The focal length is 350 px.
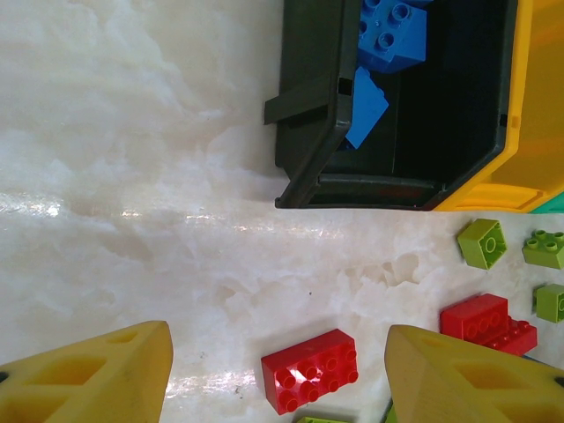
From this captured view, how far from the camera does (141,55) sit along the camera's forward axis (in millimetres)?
182

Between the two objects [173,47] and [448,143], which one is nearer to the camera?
[173,47]

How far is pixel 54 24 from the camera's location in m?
0.164

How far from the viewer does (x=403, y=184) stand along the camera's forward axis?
213 mm

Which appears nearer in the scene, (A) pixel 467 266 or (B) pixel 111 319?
(B) pixel 111 319

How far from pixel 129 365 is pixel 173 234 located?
0.437ft

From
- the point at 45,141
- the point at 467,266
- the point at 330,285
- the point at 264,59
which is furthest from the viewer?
the point at 467,266

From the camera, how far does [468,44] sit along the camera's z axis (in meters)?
0.210

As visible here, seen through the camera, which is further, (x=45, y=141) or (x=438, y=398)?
(x=45, y=141)

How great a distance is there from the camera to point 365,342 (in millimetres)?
270

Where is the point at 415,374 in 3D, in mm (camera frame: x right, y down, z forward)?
(31, 35, 76)

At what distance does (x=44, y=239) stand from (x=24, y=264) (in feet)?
0.049

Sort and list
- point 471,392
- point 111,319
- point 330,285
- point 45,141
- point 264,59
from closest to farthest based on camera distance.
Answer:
1. point 471,392
2. point 45,141
3. point 111,319
4. point 264,59
5. point 330,285

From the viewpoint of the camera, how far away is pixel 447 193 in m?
0.226

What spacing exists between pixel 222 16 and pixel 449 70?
146 millimetres

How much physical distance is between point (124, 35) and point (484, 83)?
20.2 centimetres

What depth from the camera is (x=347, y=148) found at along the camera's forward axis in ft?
0.705

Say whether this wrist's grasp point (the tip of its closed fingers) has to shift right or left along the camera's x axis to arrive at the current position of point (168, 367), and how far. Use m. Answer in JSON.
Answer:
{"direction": "left", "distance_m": 0.030}

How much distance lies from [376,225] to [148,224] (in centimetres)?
16.5

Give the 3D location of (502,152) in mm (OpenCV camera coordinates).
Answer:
(132, -36, 199)

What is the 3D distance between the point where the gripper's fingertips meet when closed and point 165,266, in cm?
12.2

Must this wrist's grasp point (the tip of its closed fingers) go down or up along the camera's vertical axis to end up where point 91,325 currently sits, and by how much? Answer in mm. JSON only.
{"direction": "down", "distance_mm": 25}

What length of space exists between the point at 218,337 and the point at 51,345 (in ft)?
0.293

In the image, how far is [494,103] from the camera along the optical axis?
195 millimetres

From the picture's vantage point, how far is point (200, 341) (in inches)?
8.28

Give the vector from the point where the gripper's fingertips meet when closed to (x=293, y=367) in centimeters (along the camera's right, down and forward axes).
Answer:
(1.1, 6.4, 12.8)

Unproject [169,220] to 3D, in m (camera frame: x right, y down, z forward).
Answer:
(-0.060, 0.004, 0.196)
